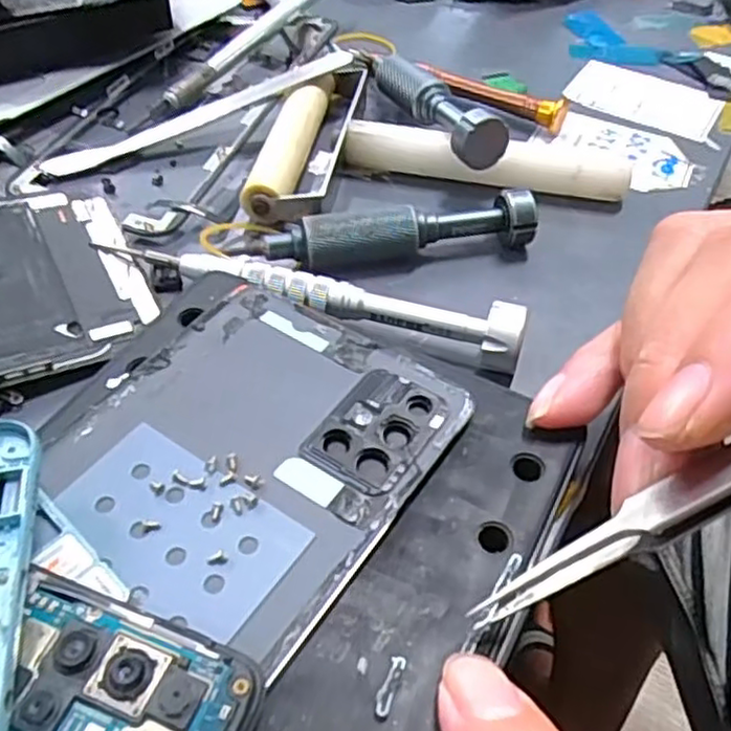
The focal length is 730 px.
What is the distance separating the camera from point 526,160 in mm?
248

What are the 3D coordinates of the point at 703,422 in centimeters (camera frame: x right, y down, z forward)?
(5.6, 0.9, 12.0)

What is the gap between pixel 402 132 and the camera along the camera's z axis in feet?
0.828

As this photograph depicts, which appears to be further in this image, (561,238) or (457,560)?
(561,238)

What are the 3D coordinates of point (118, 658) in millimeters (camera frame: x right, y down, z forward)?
(-41, 49, 121)

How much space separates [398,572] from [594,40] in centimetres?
28.9

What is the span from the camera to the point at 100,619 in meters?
0.127

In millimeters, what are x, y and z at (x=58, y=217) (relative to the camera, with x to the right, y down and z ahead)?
(-96, -46, 227)

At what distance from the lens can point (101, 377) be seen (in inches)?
6.86

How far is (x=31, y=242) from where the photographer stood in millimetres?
218

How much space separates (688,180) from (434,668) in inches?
8.32

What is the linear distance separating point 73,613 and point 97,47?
0.255 metres

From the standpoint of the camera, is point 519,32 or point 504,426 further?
point 519,32

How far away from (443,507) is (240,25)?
0.833 feet

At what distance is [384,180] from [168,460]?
0.466ft

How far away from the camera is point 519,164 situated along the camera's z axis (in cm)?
24.7

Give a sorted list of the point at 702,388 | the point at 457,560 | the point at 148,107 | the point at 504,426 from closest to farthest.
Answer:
the point at 702,388, the point at 457,560, the point at 504,426, the point at 148,107

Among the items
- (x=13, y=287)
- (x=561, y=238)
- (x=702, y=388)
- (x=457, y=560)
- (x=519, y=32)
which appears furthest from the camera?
(x=519, y=32)

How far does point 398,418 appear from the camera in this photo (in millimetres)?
167

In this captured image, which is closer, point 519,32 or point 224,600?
point 224,600

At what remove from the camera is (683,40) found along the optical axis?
339mm

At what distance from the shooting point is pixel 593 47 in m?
0.332
